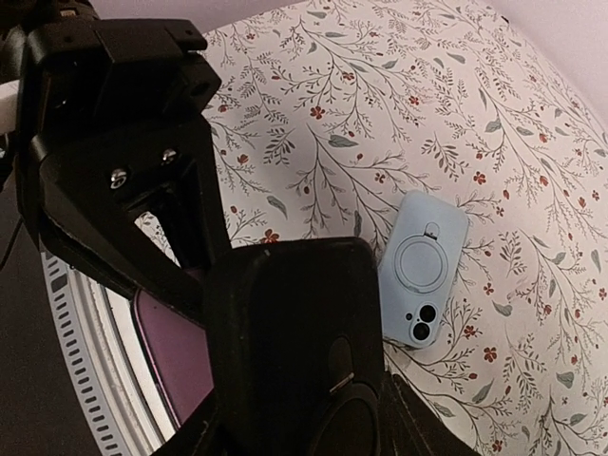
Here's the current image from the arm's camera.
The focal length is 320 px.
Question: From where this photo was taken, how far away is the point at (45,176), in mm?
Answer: Looks like 68 mm.

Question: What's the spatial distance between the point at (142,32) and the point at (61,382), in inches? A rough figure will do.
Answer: Around 15 in.

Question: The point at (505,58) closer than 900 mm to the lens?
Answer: Yes

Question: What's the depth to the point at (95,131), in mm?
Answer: It's roughly 79 mm from the lens.

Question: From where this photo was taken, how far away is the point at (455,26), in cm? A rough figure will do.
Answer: Maybe 43 cm.

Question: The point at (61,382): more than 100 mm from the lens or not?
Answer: Yes

